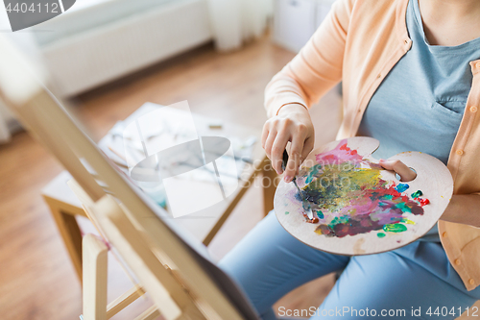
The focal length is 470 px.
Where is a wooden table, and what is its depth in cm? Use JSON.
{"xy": [190, 222], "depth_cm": 100.1}
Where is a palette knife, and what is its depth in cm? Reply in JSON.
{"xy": [302, 197], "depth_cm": 72.2}
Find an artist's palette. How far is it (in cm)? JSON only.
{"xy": [362, 198], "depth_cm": 71.9}
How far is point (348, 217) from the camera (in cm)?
68.7
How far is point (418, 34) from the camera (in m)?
0.776
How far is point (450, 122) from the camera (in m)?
0.750
